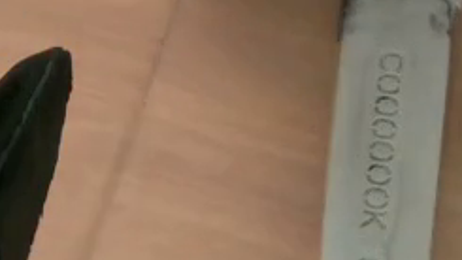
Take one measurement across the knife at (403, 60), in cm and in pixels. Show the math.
Real size ≈ 4.3 cm
Edge pixels: (342, 50), (448, 68)
Size in the image = √((448 - 342)² + (68 - 50)²) = 108 px
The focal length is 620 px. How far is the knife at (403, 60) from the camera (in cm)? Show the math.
Distance = focal length · real size / size in the image = 620 · 4.3 / 108 = 24.7 cm
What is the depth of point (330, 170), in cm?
24.8
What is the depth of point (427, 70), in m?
0.245
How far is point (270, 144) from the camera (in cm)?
25.8
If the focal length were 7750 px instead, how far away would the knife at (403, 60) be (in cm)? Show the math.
Distance = focal length · real size / size in the image = 7750 · 4.3 / 108 = 308.6 cm
